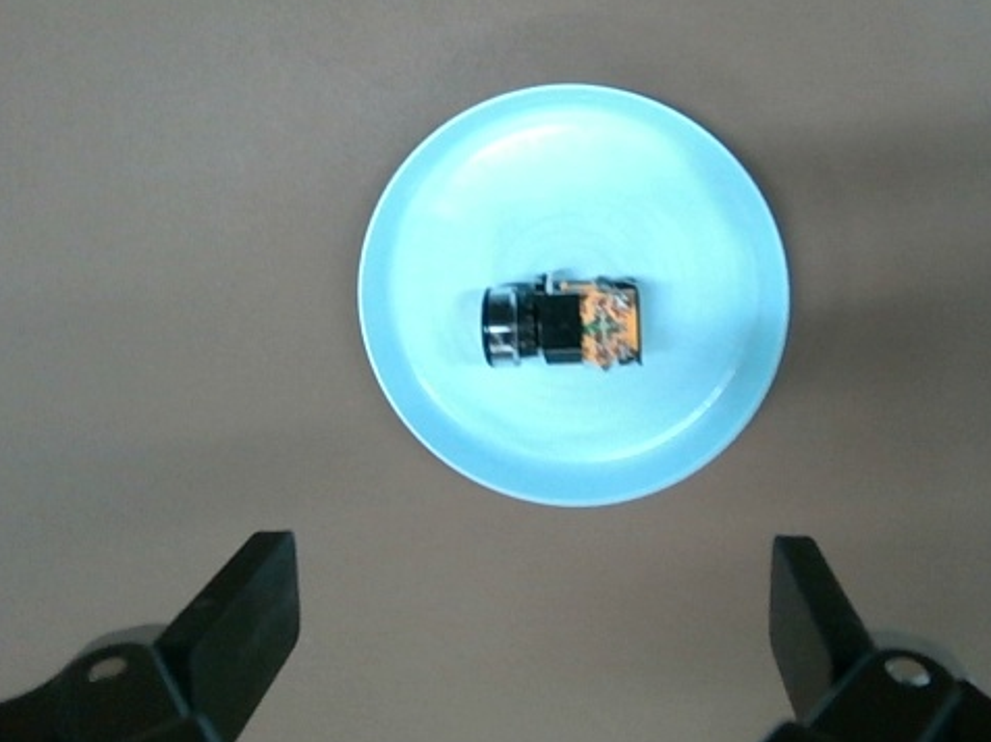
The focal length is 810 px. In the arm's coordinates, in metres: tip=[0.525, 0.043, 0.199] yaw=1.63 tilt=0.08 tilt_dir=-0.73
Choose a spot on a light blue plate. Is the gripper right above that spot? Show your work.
Light blue plate: at (584, 181)
Going straight down, the gripper lands at: (584, 362)
Error right in the picture ≈ -0.001 m
Error up in the picture ≈ 0.073 m
Picture right, in the arm's axes = (cos(yaw), sin(yaw)) = (cos(1.63), sin(1.63)) = (-0.059, 0.998)
Picture up, in the arm's axes = (-sin(yaw), cos(yaw)) = (-0.998, -0.059)
Move = error right × picture right + error up × picture up = -0.001 × (-0.059, 0.998) + 0.073 × (-0.998, -0.059) = (-0.073, -0.005) m
New position = tip + move = (0.525, 0.043) + (-0.073, -0.005) = (0.452, 0.038) m
Length of the move = √((-0.073)² + (-0.005)²) = 0.073 m
Lined up (within 0.02 m)? 0.073 ≥ 0.02, so no
